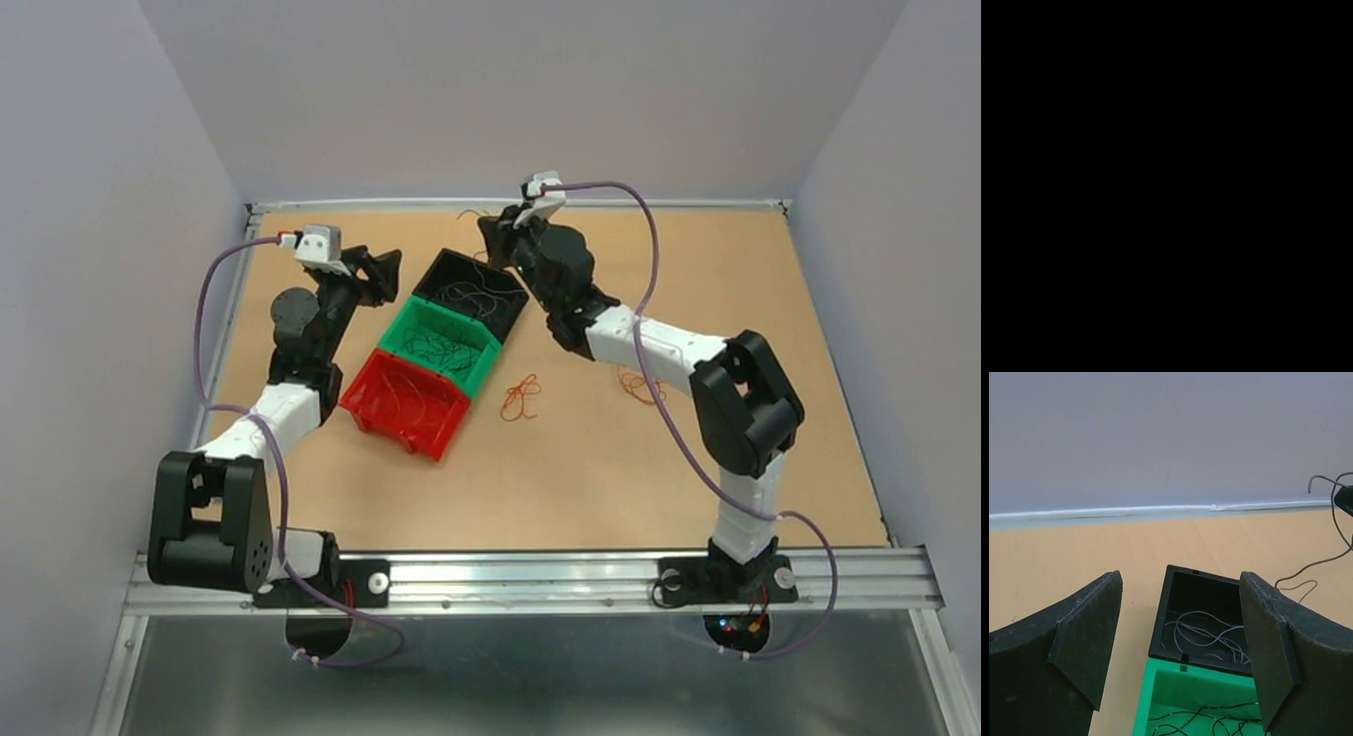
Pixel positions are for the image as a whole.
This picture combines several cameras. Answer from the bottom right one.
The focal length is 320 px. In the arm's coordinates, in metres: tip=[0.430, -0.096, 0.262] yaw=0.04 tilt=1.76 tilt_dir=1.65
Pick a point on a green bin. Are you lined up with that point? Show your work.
Green bin: at (1190, 703)
Going straight down, the gripper lands at: (1141, 720)
Offset right in the image ~ 0.051 m
Offset up in the image ~ 0.042 m
Image right, in the arm's axes = (cos(yaw), sin(yaw)) = (cos(0.04), sin(0.04)) = (0.999, 0.040)
Image up, in the arm's axes = (-sin(yaw), cos(yaw)) = (-0.040, 0.999)
Move = offset right * image right + offset up * image up = 0.051 * (0.999, 0.040) + 0.042 * (-0.040, 0.999) = (0.049, 0.044) m
Target = tip + move = (0.430, -0.096) + (0.049, 0.044) = (0.479, -0.052) m
Length of the move = sqrt(0.049**2 + 0.044**2) = 0.066 m
Lined up (within 0.02 m)? 0.066 >= 0.02, so no
